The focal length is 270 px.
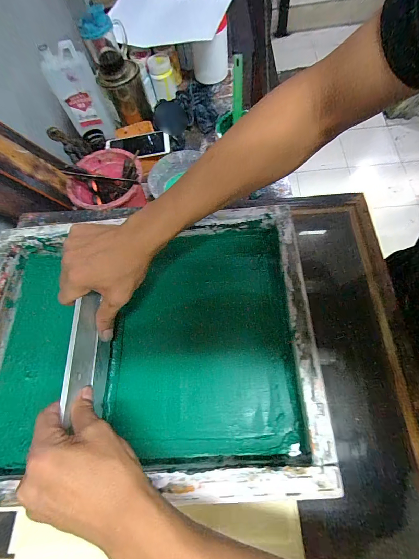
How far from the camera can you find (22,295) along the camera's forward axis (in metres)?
0.416

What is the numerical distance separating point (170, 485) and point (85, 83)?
0.804 meters

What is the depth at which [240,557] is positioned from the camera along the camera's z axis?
0.186m

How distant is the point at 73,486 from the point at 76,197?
47.8cm

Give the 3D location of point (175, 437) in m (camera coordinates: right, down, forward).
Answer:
(-0.041, 0.188, 0.322)

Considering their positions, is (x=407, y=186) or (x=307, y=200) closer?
(x=307, y=200)

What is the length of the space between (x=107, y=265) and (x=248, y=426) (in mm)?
247

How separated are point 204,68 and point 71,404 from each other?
0.914 meters

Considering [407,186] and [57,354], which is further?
[407,186]

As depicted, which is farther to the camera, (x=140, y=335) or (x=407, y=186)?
(x=407, y=186)

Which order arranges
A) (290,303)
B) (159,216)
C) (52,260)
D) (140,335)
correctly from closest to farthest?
1. (159,216)
2. (290,303)
3. (140,335)
4. (52,260)

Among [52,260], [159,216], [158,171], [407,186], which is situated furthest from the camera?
[407,186]

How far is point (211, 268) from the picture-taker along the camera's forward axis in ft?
1.384

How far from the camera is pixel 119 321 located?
38.1cm

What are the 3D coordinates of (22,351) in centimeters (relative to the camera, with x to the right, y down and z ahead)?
(-26.4, 10.2, 38.2)

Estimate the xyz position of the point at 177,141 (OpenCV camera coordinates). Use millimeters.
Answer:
(-86, -374, 735)

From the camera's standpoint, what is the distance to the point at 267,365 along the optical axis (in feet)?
1.150

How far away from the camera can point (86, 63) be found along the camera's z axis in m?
0.625

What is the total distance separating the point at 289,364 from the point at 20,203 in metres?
0.567

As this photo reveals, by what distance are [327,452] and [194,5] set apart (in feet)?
3.527

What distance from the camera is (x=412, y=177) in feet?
4.963

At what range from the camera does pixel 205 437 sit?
320 millimetres

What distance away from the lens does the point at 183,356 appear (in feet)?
1.218
